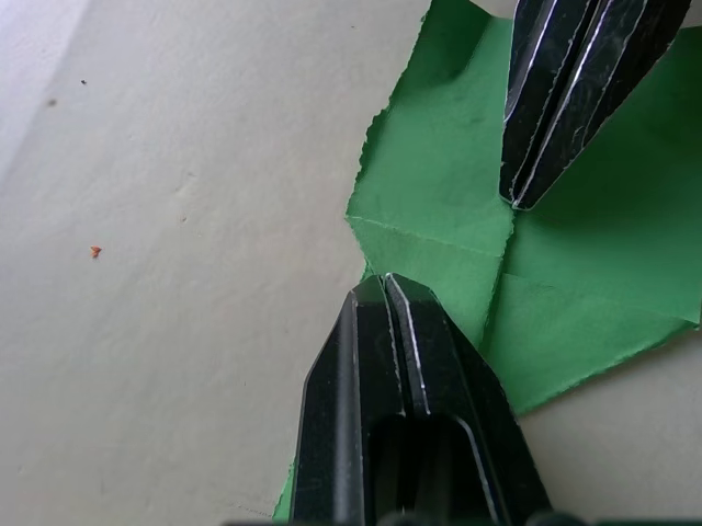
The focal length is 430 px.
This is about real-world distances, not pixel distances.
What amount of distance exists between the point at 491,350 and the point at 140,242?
4.09 inches

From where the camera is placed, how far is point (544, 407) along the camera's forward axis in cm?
9.3

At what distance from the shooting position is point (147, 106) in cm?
15.2

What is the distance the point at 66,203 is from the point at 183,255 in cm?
5.2

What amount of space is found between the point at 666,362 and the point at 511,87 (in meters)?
0.07

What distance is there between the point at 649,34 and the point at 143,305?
0.447 ft

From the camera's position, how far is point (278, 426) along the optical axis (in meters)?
0.10

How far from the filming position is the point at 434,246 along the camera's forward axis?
0.11 metres

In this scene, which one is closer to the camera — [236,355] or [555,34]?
[555,34]

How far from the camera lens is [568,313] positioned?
0.319ft

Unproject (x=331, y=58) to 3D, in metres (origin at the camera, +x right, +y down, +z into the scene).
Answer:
(-0.006, -0.066, 0.143)

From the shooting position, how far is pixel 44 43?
0.580 ft

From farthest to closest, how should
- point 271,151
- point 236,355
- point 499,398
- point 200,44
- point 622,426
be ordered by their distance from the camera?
1. point 200,44
2. point 271,151
3. point 236,355
4. point 622,426
5. point 499,398

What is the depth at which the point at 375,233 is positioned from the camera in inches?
4.48

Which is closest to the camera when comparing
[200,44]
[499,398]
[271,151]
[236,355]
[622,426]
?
[499,398]

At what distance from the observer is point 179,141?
14.3cm

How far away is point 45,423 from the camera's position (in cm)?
11.5

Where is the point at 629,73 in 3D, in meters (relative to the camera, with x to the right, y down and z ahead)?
(0.057, -0.038, 0.087)

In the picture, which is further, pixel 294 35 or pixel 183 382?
pixel 294 35

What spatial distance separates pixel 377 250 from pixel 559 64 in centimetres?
5.8

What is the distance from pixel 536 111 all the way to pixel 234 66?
0.346 feet

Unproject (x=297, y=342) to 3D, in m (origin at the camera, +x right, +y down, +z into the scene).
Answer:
(-0.013, 0.021, 0.109)

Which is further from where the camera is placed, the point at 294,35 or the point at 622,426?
the point at 294,35
